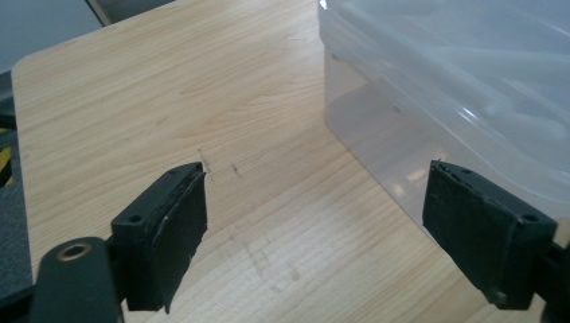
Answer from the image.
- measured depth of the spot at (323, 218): 22.3 centimeters
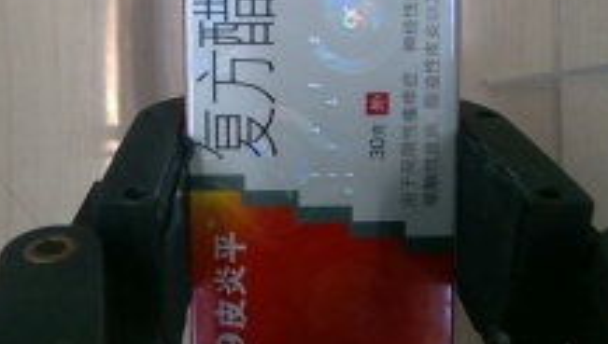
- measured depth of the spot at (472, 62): 13.0 centimeters
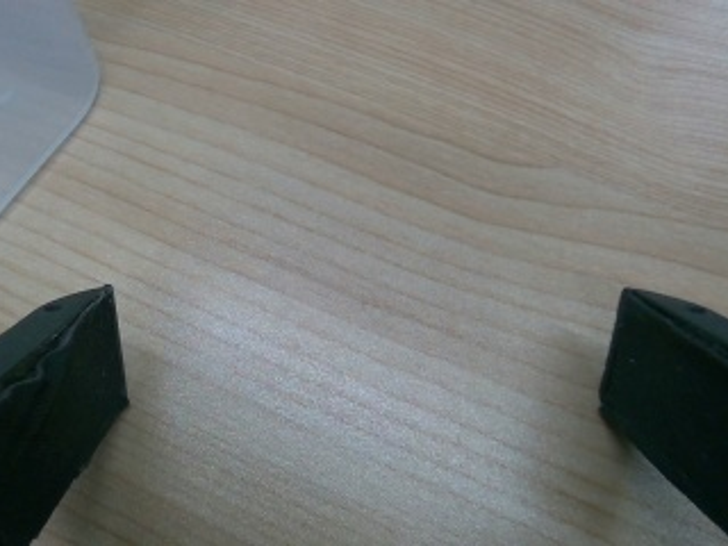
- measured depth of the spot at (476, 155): 12.7 centimeters
